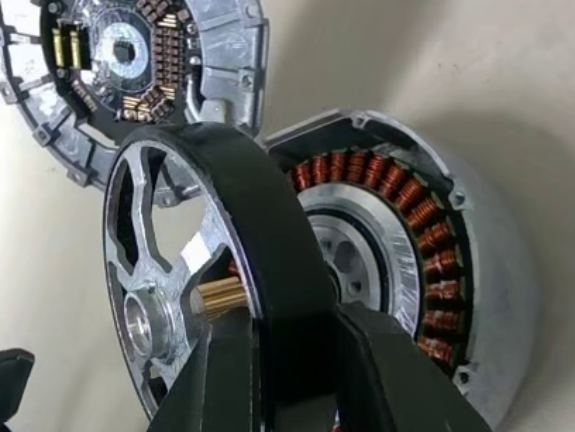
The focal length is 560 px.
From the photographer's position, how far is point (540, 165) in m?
0.133

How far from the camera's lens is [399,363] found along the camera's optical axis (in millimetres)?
76

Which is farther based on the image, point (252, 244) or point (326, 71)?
point (326, 71)

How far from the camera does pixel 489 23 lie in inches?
5.89

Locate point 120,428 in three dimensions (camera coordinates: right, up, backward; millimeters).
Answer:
(-77, -98, -241)

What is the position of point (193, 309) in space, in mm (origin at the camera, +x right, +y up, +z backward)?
(-21, -21, -119)

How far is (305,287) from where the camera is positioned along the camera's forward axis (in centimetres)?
8.6

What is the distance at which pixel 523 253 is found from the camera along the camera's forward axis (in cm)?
12.4

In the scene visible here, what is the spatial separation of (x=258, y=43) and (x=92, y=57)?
0.049 m

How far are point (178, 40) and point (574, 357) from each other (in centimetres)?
11.7

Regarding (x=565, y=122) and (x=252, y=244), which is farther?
(x=565, y=122)

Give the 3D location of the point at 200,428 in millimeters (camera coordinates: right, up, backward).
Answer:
(-10, -25, -63)

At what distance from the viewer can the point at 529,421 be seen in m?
0.123

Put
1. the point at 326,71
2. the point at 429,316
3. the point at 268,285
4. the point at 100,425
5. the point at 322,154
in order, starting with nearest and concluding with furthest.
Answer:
the point at 268,285 < the point at 429,316 < the point at 322,154 < the point at 326,71 < the point at 100,425

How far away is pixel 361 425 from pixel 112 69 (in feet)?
0.384

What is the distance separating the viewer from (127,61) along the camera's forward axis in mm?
148

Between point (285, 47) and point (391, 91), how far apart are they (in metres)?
0.053

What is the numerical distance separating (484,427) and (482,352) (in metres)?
0.043

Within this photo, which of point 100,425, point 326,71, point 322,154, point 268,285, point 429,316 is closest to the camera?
point 268,285

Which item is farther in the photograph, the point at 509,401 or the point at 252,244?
the point at 509,401

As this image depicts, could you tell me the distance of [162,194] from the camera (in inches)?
5.47

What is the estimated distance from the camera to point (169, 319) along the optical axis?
12.6cm
